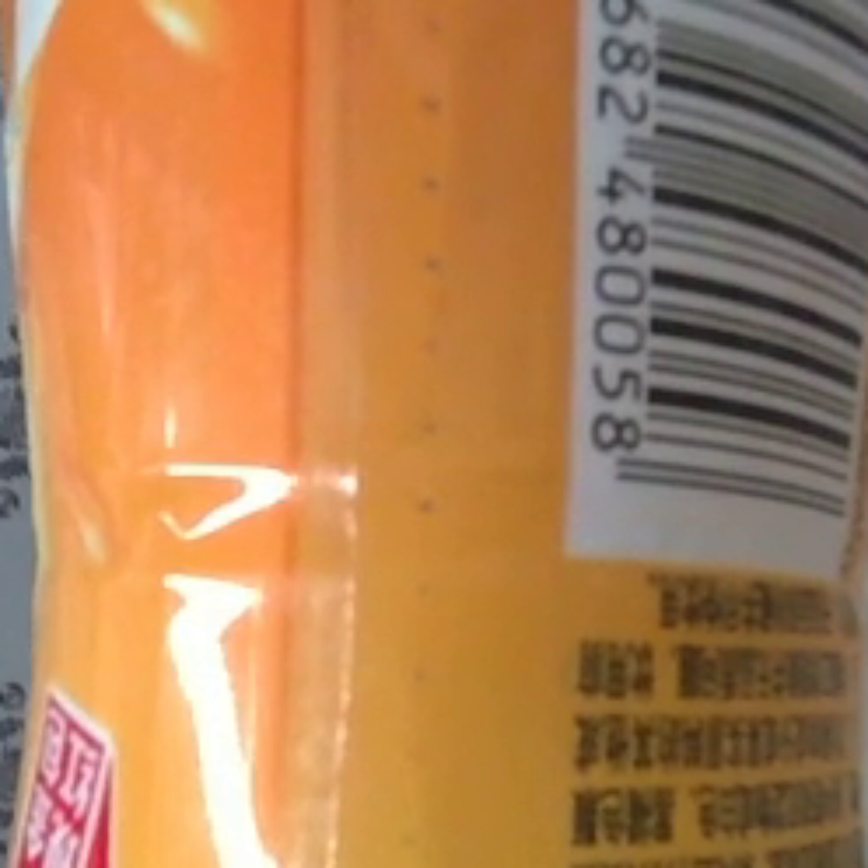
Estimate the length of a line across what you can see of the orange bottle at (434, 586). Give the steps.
Real span ≈ 4.2 cm
Opposite edges: (38, 576), (864, 597)
Apparent span = √((864 − 38)² + (597 − 576)²) = 826 px
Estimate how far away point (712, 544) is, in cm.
6.2
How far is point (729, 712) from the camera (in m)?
0.06
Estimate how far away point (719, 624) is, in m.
0.06
